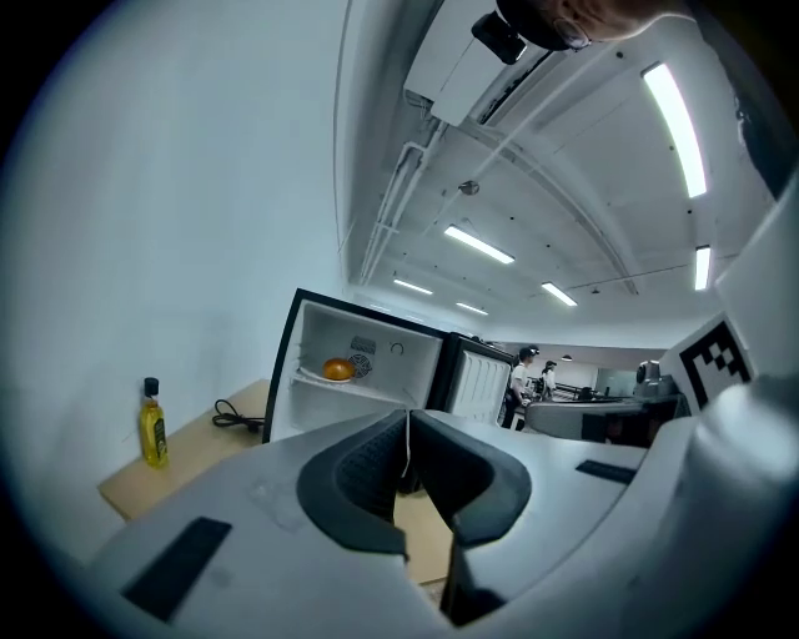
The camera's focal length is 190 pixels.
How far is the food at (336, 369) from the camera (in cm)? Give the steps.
True size ≈ 8.6 cm
Endpoints: (322, 369), (353, 369)
Apparent size = 353 - 322 = 31 px
Depth = focal length × true size / apparent size = 190 × 8.6 / 31 = 52.7 cm
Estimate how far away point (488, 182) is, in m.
2.087
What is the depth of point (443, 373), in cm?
44.0
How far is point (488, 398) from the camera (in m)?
0.576
